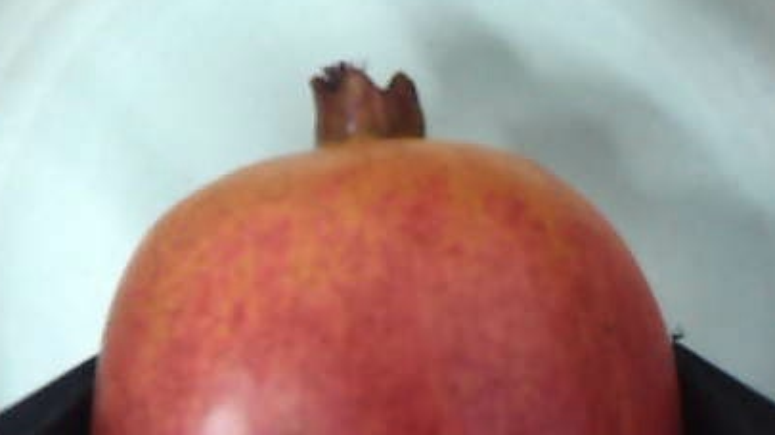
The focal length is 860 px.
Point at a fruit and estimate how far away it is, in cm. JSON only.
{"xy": [387, 386], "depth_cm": 8.3}
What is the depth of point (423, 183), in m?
0.10
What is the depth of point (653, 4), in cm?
15.2
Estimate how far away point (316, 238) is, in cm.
9.2
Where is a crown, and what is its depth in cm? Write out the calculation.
Pixel: (366, 104)
Edge pixels: (314, 106), (417, 97)
Span in pixels = √((417 − 314)² + (106 − 97)²) = 103 px
Real span ≈ 1.4 cm
Depth = focal length × real span ÷ span in pixels = 860 × 1.4 ÷ 103 = 11.7 cm
